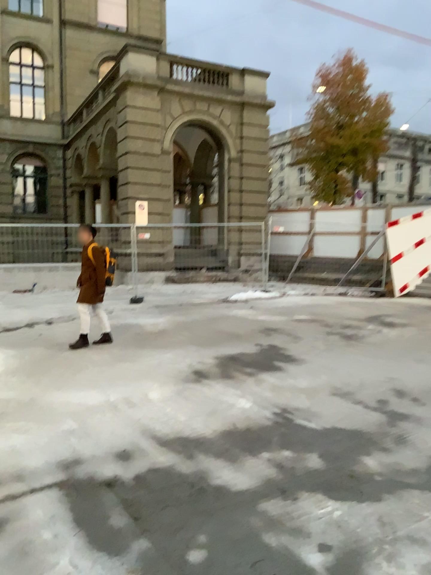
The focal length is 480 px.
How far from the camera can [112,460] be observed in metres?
3.25

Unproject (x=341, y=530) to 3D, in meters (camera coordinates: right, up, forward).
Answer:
(0.64, -1.27, 2.43)

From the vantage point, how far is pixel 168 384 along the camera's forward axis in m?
4.97

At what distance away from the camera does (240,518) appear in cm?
253

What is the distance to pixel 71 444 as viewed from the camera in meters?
3.51

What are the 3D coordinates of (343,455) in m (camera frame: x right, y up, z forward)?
(0.88, -1.20, 3.27)

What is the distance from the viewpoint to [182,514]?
2578 mm

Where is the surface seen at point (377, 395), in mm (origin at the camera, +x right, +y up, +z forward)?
(1516, -1064, 4449)

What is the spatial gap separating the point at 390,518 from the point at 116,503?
1.50 metres

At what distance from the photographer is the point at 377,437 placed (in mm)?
3547

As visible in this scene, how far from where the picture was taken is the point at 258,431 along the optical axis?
373 cm

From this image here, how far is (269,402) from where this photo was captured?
440cm

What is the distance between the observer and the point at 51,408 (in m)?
4.27

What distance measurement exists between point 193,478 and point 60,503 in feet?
2.58
